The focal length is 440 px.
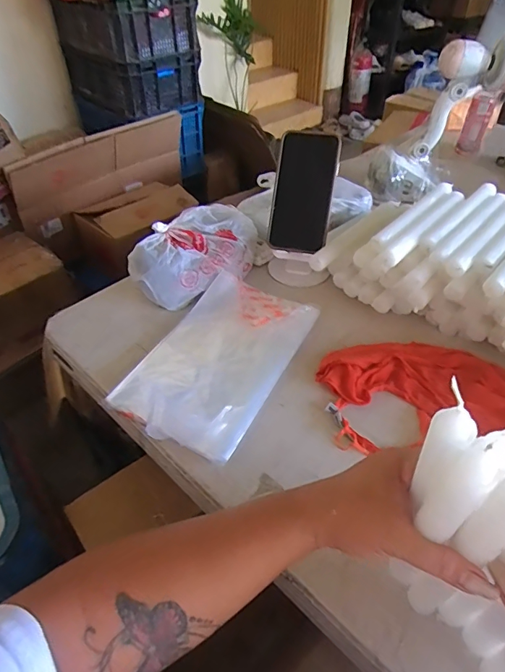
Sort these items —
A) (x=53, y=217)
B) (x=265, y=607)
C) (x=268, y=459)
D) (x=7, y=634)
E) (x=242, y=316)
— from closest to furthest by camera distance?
(x=7, y=634) → (x=268, y=459) → (x=242, y=316) → (x=265, y=607) → (x=53, y=217)

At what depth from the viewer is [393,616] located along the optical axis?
0.335 meters

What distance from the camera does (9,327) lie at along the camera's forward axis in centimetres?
131.2

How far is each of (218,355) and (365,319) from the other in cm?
21.7

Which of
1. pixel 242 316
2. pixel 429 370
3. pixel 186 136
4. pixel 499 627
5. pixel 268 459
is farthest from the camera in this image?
pixel 186 136

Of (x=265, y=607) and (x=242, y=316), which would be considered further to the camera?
(x=265, y=607)

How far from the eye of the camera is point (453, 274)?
503 millimetres

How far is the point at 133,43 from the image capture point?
1778mm

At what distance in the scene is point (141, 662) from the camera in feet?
0.913

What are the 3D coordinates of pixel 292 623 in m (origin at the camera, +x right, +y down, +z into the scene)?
(0.074, 0.534, 0.808)

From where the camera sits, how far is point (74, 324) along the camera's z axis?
602 millimetres

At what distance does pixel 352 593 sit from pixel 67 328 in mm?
469

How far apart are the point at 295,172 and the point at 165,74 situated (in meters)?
1.642

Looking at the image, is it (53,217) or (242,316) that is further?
(53,217)

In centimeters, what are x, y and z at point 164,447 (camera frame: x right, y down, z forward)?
(-9.4, 11.9, 46.5)

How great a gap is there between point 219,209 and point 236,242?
0.071m

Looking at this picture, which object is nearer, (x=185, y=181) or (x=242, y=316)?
(x=242, y=316)

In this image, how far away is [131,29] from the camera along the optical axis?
1751mm

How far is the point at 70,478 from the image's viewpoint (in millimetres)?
1154

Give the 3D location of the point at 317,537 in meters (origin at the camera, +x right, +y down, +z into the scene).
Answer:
(0.044, 0.137, 0.296)

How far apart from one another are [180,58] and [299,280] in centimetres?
171.5

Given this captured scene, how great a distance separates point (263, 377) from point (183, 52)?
6.396 ft

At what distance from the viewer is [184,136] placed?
6.739ft
